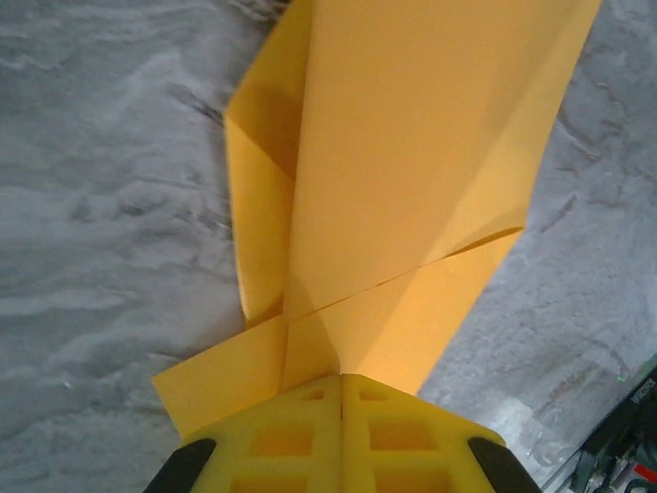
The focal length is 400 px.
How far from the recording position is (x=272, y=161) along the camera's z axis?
6.6cm

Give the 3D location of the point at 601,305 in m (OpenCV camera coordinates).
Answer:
(0.144, 0.031, 0.214)

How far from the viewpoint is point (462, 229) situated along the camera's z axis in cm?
10.6

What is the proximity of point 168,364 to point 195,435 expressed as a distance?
0.048ft

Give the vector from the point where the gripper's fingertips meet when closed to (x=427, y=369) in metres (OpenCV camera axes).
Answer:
(0.028, 0.002, 0.030)

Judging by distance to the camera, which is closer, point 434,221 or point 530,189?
point 434,221

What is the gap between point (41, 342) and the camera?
0.06 metres

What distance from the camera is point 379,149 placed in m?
0.07

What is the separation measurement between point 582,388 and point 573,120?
18.9cm

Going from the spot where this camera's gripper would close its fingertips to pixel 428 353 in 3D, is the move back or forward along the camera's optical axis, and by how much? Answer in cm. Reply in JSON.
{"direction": "forward", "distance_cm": 2.5}

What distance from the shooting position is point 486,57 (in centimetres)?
8.7

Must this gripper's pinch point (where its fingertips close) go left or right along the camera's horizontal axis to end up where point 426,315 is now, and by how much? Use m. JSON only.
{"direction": "right", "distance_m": 0.024}

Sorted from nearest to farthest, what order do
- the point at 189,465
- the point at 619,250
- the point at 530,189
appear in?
the point at 189,465 < the point at 530,189 < the point at 619,250

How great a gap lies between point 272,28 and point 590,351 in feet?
0.81

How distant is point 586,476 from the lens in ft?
1.02

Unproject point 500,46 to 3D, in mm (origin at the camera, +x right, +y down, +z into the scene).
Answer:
(37, -45, 89)

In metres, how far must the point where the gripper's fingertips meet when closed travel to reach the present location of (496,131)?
0.07

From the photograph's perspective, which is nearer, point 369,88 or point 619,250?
point 369,88

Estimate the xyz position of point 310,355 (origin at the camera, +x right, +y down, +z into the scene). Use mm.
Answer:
(-5, 22, 82)

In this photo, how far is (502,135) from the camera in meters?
0.10

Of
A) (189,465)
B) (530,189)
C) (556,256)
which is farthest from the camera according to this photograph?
(556,256)

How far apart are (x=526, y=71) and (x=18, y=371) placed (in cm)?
12.1

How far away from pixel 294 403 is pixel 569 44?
0.12 meters

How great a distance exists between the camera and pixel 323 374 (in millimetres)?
86

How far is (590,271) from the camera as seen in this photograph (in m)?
0.19

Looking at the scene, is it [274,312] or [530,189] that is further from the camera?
[530,189]
